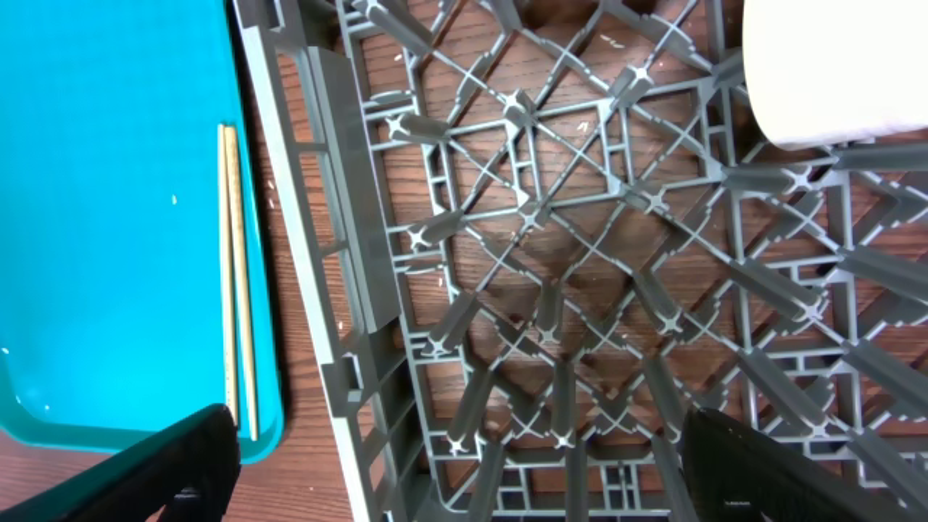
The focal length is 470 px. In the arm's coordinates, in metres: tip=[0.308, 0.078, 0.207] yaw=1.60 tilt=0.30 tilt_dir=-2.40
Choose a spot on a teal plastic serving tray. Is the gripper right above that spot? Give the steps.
Teal plastic serving tray: at (121, 86)
Spot straight below the gripper: (528, 250)
Gap right in the picture: about -0.301 m
Gap up in the picture: about 0.109 m
Picture right, in the arm's axes = (cos(yaw), sin(yaw)) = (cos(1.60), sin(1.60)) = (-0.029, 1.000)
Picture up, in the arm's axes = (-sin(yaw), cos(yaw)) = (-1.000, -0.029)
Move = gap right * picture right + gap up * picture up = -0.301 * (-0.029, 1.000) + 0.109 * (-1.000, -0.029) = (-0.100, -0.304) m
Target = tip + move = (0.308, 0.078) + (-0.100, -0.304) = (0.208, -0.226) m
Length of the move = sqrt((-0.100)^2 + (-0.304)^2) = 0.320 m
Lined up (within 0.02 m)? 0.320 >= 0.02, so no
